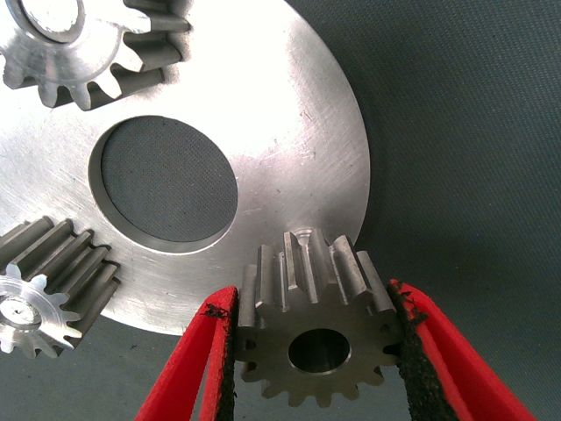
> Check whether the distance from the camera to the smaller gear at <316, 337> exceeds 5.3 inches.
no
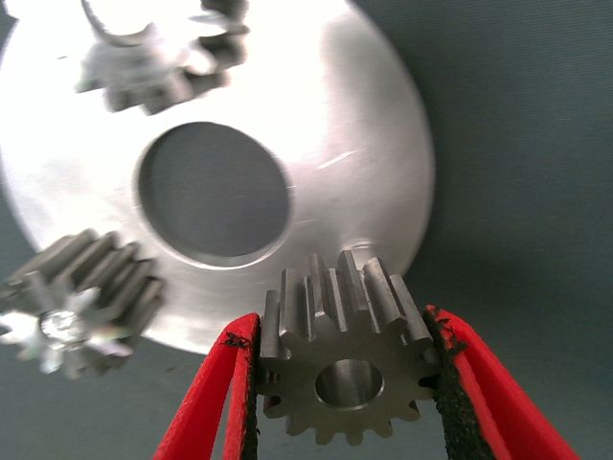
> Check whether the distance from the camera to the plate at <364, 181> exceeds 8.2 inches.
no
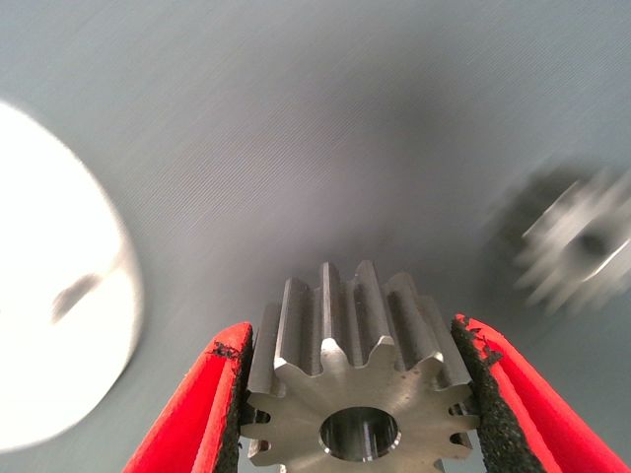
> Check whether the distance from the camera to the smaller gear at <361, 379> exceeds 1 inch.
yes
